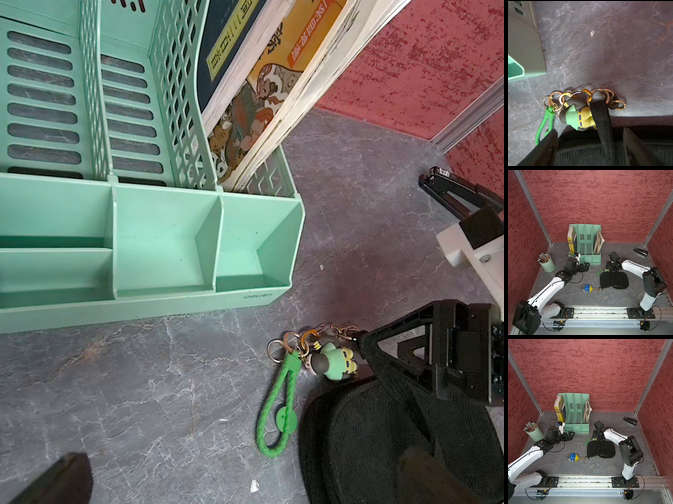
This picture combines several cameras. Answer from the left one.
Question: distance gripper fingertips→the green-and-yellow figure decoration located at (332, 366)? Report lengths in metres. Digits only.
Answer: 0.247

